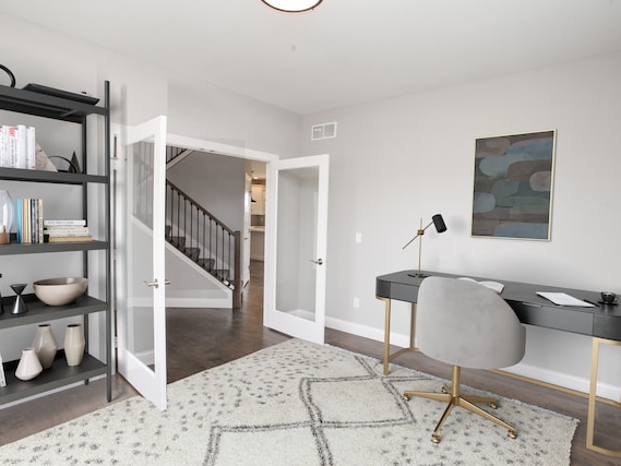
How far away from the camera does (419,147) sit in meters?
3.84

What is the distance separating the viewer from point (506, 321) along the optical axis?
2.27 metres

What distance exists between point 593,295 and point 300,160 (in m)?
2.85

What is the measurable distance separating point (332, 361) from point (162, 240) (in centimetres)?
191

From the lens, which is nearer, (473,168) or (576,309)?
(576,309)

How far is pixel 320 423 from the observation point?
8.09ft

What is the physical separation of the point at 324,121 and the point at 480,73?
1.87 metres

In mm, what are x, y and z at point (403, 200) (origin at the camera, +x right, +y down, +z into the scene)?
(973, -342, 3973)

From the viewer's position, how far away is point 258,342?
13.4 feet

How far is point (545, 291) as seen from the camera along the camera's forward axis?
2.77 metres

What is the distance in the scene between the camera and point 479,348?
2.28 m

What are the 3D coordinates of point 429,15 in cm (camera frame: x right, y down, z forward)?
(75, -136, 238)

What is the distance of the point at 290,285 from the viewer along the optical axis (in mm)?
4445

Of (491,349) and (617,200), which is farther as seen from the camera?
(617,200)

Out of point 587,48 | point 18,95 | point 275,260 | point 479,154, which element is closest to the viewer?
point 18,95

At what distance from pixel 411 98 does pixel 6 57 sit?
3.32 meters

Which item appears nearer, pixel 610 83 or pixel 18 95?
pixel 18 95

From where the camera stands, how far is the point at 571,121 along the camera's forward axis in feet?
9.74

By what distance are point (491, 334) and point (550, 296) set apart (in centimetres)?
65

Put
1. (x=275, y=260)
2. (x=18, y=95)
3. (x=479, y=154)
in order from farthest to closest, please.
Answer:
(x=275, y=260), (x=479, y=154), (x=18, y=95)

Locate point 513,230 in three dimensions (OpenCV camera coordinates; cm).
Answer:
(175, -2, 325)

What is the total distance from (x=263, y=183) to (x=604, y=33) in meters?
8.94

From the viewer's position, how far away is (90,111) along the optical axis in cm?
257
